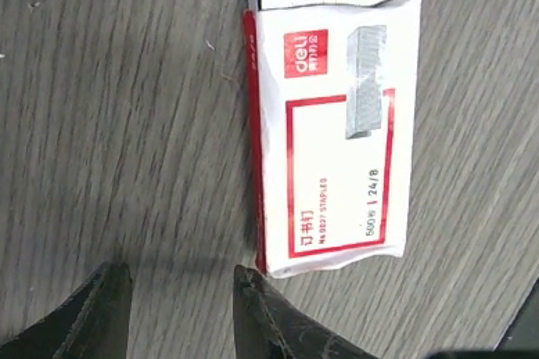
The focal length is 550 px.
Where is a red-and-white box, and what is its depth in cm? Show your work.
Pixel: (336, 153)
Edge pixels: (331, 6), (346, 264)
Span in the image = sqrt((346 - 331)**2 + (264 - 6)**2) = 258 px
Real span ~ 6.5 cm
Depth = focal length * real span / span in the image = 550 * 6.5 / 258 = 13.9 cm
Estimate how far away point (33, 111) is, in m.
0.132
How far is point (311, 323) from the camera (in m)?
0.100
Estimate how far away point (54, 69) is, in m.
0.128
